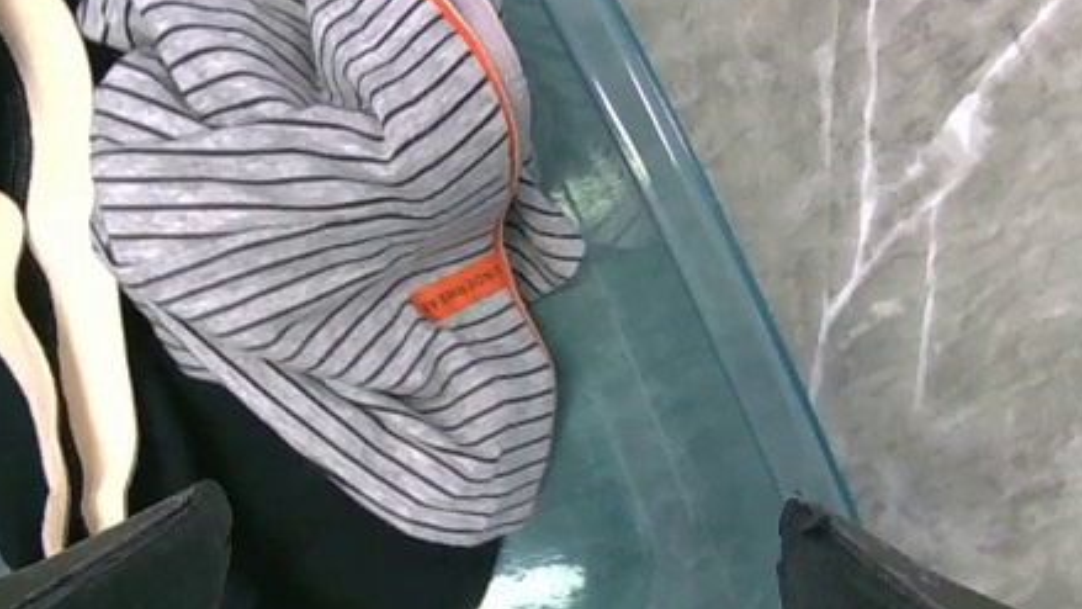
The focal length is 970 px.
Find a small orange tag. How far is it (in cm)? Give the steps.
Pixel: (474, 284)
Edges: (419, 310), (503, 268)
Size in pixels = sqrt((503 - 419)^2 + (310 - 268)^2) = 94 px
Real size: about 2.6 cm
Distance from the camera = focal length * real size / size in pixels = 970 * 2.6 / 94 = 26.8 cm
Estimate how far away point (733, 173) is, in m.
0.280
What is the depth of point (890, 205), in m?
0.277
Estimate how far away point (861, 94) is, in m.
0.275
